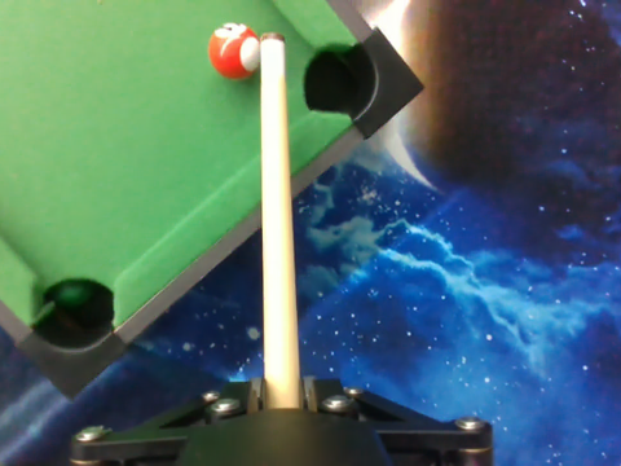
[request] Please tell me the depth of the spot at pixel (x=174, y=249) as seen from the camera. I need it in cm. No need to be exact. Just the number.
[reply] 28
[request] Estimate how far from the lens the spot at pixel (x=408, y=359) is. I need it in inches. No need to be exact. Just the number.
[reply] 15
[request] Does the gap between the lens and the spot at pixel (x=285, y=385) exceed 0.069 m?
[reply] Yes
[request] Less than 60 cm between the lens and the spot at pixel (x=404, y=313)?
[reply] Yes
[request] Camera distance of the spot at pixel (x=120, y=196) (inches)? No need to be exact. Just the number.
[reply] 11
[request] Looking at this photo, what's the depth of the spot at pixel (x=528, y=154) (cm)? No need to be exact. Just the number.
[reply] 37
